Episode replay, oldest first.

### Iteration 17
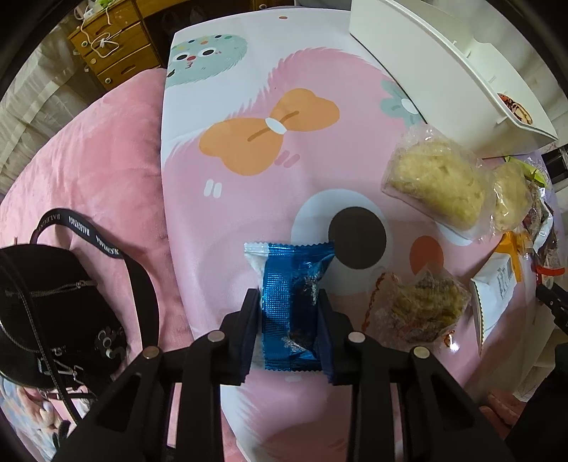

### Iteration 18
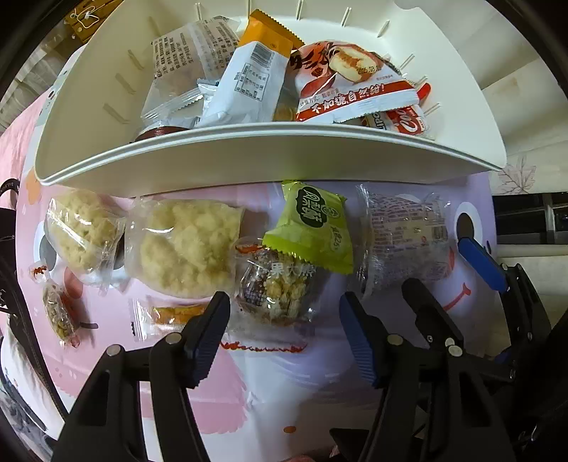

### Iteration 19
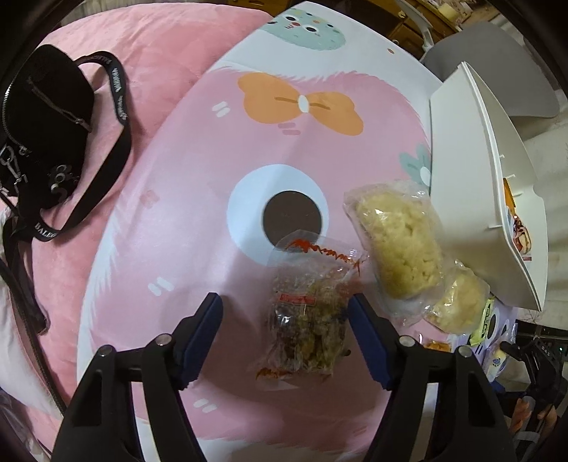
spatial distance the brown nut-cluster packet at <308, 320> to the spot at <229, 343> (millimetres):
55
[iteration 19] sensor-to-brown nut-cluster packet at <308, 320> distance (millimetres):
110
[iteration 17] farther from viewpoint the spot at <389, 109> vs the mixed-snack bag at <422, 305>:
spot at <389, 109>
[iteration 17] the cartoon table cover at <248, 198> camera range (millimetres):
138
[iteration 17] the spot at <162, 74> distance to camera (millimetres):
323
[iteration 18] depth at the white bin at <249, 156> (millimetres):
94
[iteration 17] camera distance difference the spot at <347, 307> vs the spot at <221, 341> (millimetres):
54
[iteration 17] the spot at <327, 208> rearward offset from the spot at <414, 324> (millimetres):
34
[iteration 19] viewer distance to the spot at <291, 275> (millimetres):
125
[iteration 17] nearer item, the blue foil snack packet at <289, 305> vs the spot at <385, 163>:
blue foil snack packet at <289, 305>
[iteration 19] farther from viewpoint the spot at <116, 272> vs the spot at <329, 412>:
spot at <329, 412>
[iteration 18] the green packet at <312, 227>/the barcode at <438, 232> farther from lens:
barcode
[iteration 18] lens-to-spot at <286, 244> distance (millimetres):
107
